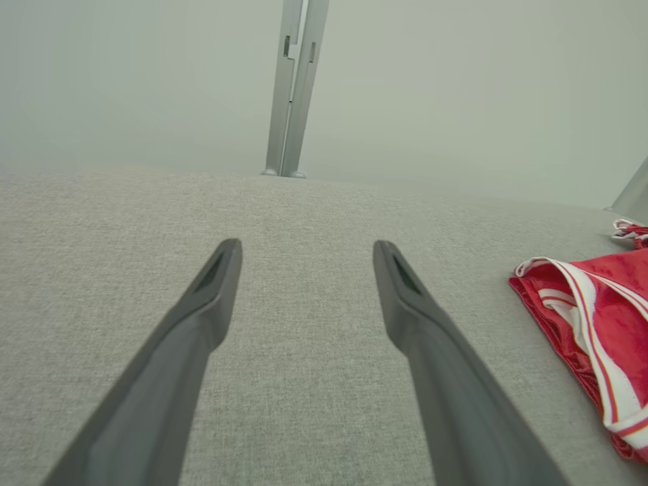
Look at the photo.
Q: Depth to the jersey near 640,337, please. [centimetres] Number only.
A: 23.9
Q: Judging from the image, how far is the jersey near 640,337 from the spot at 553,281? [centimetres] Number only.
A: 6.6
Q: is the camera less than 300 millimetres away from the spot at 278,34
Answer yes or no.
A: no
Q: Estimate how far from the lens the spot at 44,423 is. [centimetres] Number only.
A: 14.2
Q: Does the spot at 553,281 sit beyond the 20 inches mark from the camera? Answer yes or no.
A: no
